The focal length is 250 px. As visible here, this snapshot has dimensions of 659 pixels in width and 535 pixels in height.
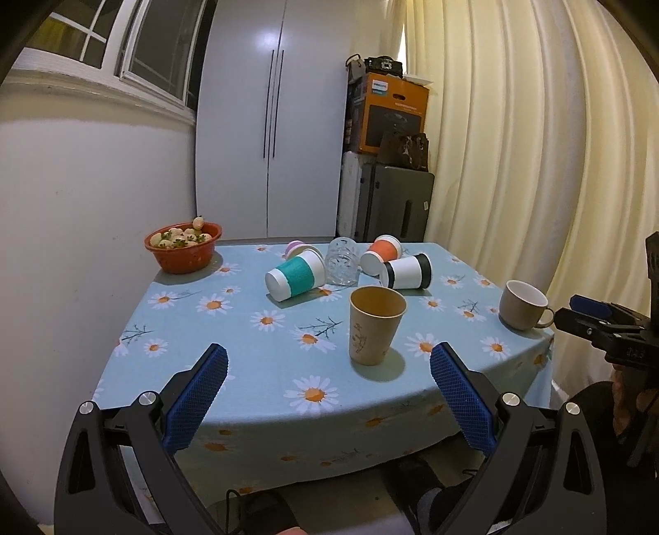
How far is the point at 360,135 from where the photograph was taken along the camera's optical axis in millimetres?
1373

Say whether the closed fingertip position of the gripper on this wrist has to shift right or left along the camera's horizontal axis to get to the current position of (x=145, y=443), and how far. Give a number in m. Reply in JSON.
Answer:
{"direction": "left", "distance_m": 0.050}

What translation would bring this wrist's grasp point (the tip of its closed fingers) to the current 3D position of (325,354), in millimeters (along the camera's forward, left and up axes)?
(198, 6, -71)

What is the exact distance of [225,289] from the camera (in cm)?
45.0

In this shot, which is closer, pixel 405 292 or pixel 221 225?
pixel 405 292

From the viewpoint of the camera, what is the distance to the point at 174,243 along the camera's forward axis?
1.391 feet

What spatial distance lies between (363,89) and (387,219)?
849 millimetres

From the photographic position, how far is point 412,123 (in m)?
1.347

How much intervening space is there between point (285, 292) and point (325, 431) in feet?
0.751

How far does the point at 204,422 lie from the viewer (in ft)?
0.692

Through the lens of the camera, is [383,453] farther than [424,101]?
No

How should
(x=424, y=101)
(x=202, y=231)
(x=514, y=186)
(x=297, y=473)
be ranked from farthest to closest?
1. (x=424, y=101)
2. (x=514, y=186)
3. (x=202, y=231)
4. (x=297, y=473)

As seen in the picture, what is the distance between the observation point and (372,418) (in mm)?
270

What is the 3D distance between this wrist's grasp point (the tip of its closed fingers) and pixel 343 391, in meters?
0.176

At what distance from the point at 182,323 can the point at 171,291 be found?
0.382 feet

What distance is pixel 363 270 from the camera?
55.5cm

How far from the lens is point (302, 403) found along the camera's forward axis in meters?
0.254

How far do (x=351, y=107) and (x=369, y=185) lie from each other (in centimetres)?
62.0

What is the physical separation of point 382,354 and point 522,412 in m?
0.262

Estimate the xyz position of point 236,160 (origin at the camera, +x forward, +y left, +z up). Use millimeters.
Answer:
(1471, 615, 757)

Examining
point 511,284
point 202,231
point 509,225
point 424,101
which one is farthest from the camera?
point 424,101

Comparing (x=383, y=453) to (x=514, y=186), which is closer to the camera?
(x=383, y=453)

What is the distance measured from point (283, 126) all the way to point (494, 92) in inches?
50.25

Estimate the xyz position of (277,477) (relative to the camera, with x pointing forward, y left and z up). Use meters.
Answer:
(0.300, 0.082, -0.317)

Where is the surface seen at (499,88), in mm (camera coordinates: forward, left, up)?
(735, -788, 869)

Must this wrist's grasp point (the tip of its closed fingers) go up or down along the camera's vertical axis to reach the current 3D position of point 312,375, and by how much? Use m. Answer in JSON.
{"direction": "down", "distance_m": 0.087}

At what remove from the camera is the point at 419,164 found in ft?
4.286
